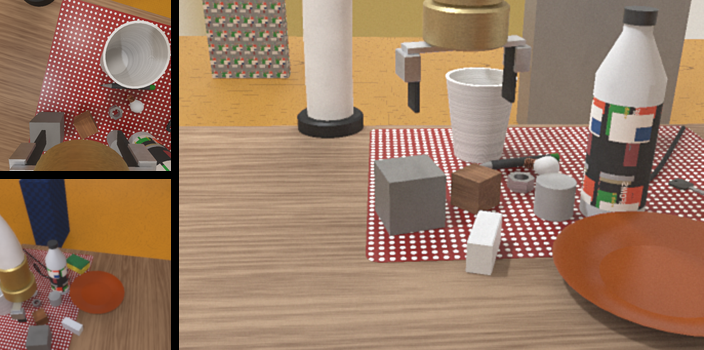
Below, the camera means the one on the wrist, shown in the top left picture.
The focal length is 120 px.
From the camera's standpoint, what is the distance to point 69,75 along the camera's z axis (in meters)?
0.25

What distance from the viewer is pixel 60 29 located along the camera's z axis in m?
0.24

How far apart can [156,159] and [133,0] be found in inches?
42.81

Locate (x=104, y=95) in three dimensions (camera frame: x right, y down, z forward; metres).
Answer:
(0.042, 0.021, 0.263)

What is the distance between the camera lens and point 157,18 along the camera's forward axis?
9.82 inches

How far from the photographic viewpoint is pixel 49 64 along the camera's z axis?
0.25m

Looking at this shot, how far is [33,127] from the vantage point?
0.680 ft

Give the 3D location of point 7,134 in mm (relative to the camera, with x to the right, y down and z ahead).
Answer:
(-180, 114, 264)

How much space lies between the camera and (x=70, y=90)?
0.847 feet

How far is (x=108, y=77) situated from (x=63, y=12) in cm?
16.1

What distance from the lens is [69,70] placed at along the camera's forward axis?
0.829ft

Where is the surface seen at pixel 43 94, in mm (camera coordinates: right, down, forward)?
(-93, 19, 256)

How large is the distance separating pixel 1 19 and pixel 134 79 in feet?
0.93

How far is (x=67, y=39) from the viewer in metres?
0.24

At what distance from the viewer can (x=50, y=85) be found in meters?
0.26
